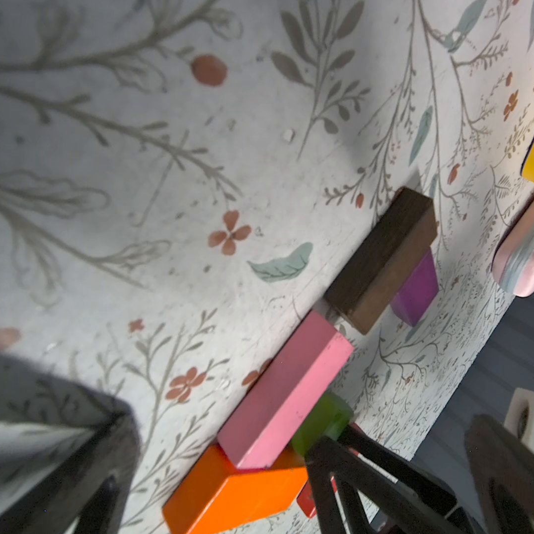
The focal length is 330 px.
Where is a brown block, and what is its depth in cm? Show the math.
Pixel: (373, 275)
Opposite edges: (344, 316), (429, 198)
Span in the image = √((429 − 344)² + (316 − 198)²) = 145 px
Physical span ≈ 6.0 cm
Depth = focal length × physical span / span in the image = 330 × 6.0 / 145 = 13.7 cm
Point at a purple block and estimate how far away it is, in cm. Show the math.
Pixel: (416, 294)
Opposite edges: (400, 318), (435, 269)
Span in the image = √((435 − 400)² + (318 − 269)²) = 60 px
Physical span ≈ 3.3 cm
Depth = focal length × physical span / span in the image = 330 × 3.3 / 60 = 18.1 cm
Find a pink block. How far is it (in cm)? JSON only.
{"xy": [261, 426], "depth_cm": 12.7}
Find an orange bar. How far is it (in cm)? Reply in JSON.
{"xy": [221, 499], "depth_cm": 12.5}
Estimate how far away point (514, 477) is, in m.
0.07
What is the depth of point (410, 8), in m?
0.10
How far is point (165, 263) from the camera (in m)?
0.08
